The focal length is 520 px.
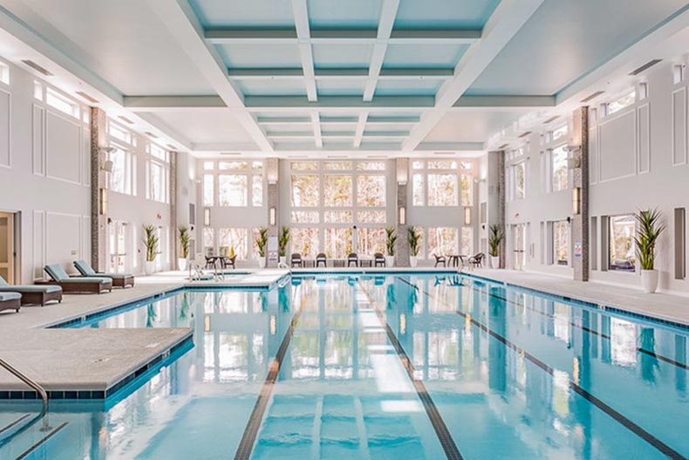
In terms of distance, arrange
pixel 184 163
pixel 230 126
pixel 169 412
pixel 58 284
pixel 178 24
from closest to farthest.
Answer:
pixel 169 412
pixel 178 24
pixel 58 284
pixel 230 126
pixel 184 163

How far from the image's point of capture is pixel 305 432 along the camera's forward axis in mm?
3566

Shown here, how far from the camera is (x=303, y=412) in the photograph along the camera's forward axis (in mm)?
3984

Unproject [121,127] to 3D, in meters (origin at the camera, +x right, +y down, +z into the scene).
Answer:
(-6.70, -3.09, 15.61)

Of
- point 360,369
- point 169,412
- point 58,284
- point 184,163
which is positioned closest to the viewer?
point 169,412

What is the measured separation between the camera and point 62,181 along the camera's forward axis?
1201cm

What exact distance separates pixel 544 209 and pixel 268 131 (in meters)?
9.31

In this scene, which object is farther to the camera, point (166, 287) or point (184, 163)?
point (184, 163)

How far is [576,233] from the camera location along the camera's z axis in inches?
543

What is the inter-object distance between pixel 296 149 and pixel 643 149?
39.0ft

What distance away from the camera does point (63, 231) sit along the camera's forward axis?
12078 millimetres

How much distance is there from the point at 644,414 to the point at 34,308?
29.5 feet

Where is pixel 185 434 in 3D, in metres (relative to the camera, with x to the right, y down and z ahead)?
(-1.08, 1.38, 3.52)

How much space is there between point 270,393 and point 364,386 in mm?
845

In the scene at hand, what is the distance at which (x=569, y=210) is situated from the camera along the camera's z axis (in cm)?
1502

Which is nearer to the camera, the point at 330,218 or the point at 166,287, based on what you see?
the point at 166,287

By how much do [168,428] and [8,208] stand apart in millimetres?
8515

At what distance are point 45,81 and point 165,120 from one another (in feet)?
15.7

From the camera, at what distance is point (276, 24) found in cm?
883

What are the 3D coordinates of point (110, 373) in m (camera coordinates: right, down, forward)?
(-2.01, 1.23, 4.45)

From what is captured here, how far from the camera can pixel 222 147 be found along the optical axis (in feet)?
65.7

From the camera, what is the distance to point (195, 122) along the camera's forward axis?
52.6 feet

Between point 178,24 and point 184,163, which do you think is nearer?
point 178,24
